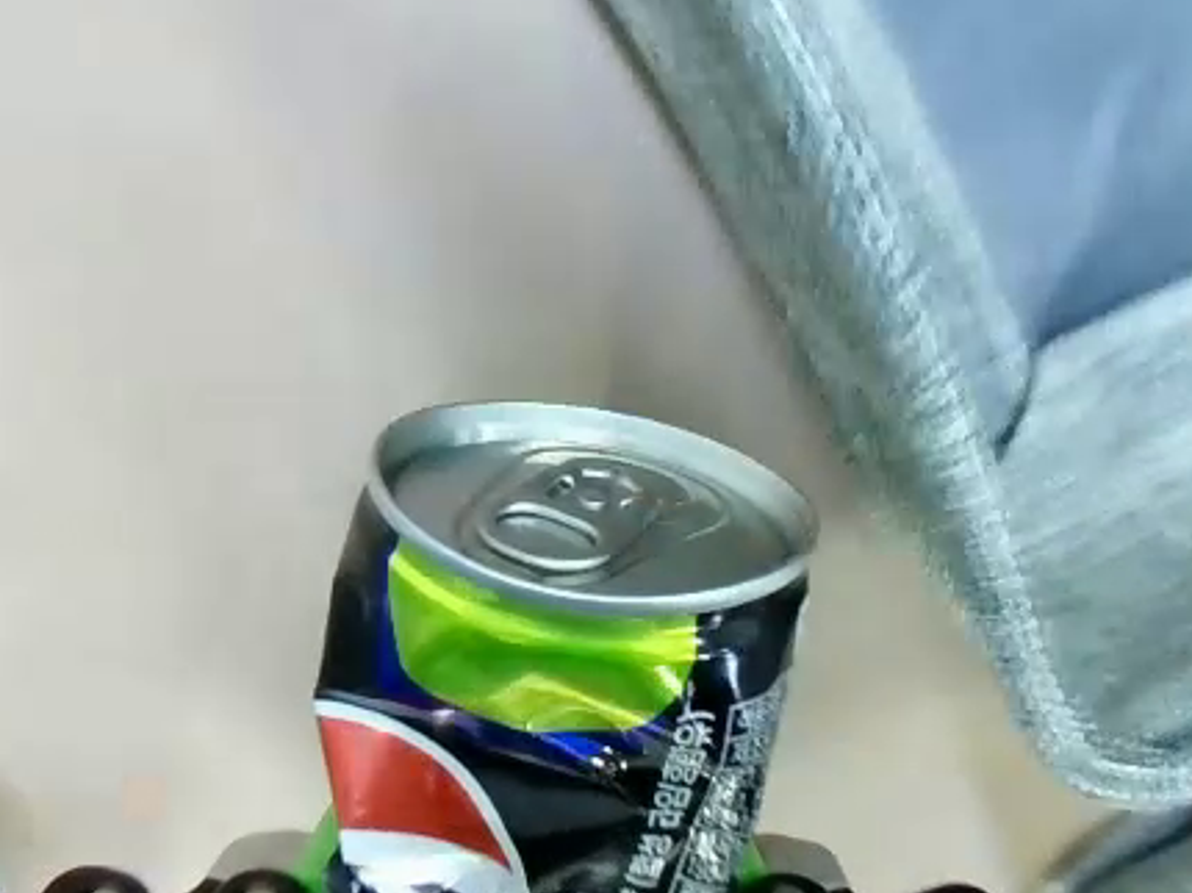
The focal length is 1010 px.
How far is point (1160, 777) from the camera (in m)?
0.109
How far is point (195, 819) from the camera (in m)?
0.231
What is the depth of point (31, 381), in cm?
18.8
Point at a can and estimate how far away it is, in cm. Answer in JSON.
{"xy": [566, 600], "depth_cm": 9.8}
